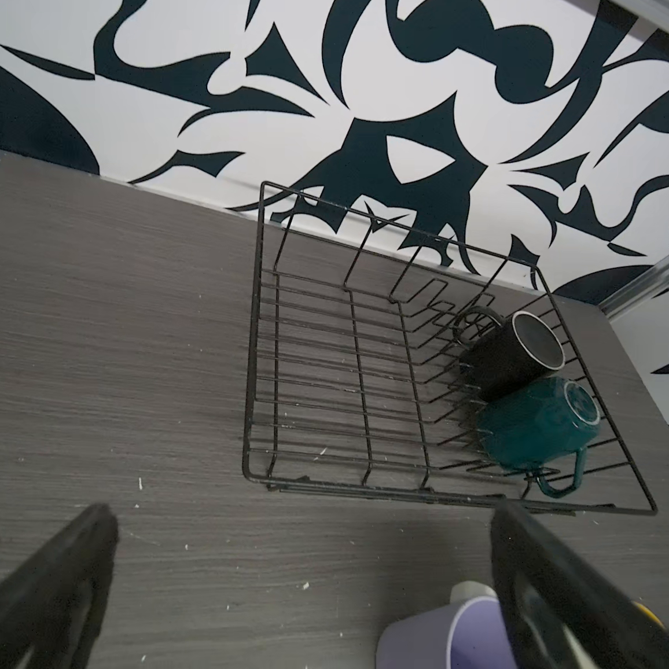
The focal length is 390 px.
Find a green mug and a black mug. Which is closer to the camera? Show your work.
Green mug: pixel (537, 426), depth: about 42.8 cm
Black mug: pixel (514, 354), depth: about 47.9 cm
Comparison: 42.8 < 47.9
Closer: green mug
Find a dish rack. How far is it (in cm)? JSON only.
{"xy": [363, 404], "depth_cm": 47.7}
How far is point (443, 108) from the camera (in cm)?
52.5
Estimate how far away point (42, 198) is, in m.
0.478
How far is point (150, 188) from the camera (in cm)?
56.9
